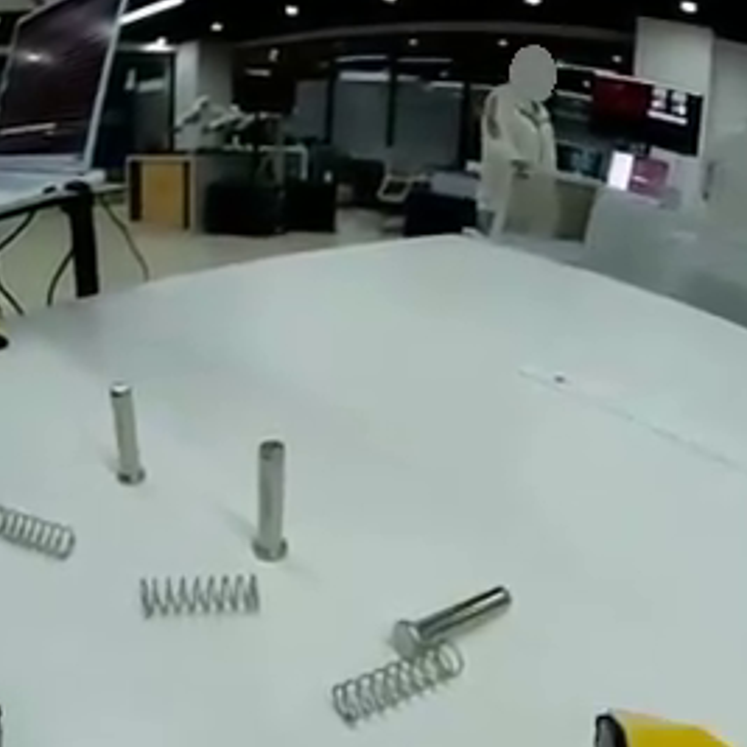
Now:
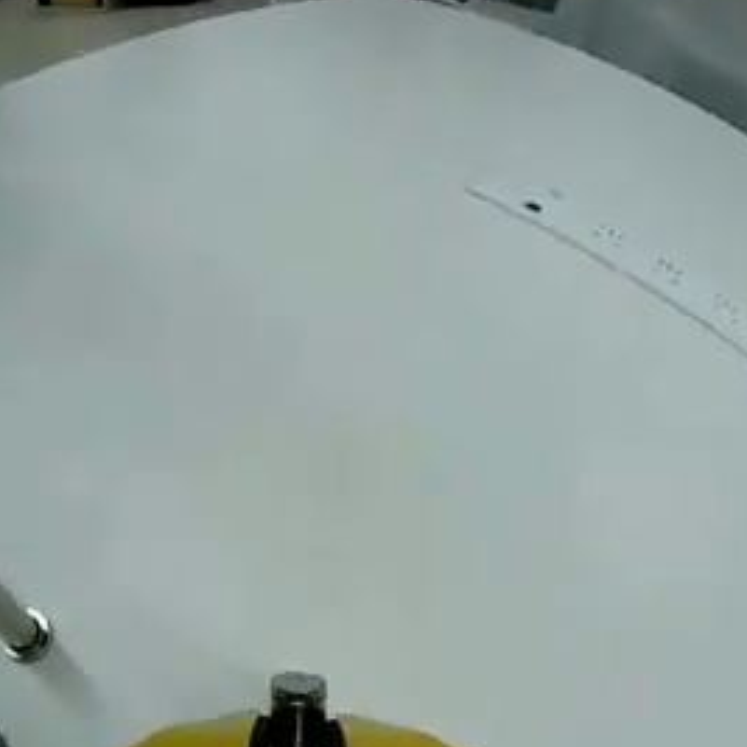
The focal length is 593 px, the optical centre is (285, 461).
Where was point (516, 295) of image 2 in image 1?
[550, 424]
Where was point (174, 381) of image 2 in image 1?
[347, 449]
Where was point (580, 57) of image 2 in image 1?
[608, 281]
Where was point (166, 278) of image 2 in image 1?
[332, 402]
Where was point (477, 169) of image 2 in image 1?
[524, 358]
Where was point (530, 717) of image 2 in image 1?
[574, 602]
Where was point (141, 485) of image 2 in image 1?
[335, 490]
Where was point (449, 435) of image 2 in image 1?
[511, 482]
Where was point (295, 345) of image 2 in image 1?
[417, 439]
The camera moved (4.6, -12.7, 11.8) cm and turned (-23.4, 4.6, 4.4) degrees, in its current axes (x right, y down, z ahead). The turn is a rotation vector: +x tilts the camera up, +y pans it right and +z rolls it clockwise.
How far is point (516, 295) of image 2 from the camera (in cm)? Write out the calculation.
Same point in image 1: (550, 424)
Lens distortion: too large to triangulate
Estimated depth ≈ 26.4 cm
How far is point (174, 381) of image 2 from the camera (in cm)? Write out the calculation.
Same point in image 1: (347, 449)
Lens distortion: small
Without the rotation = (347, 449) rotated by (23.4, -4.6, -4.4) degrees = (291, 187)
Parallax in y = 187 - 381 = -194 px
Pixels from centre = 187 - 461 = -274 px
Depth = (focal length · move down - pixels from centre · move ahead) / parallax = (593 · (-12.7) - (-274) · 11.8) / (-194) = (-7531.1 - (-3233.2)) / (-194) = -4297.9 / (-194) = 22.2 cm
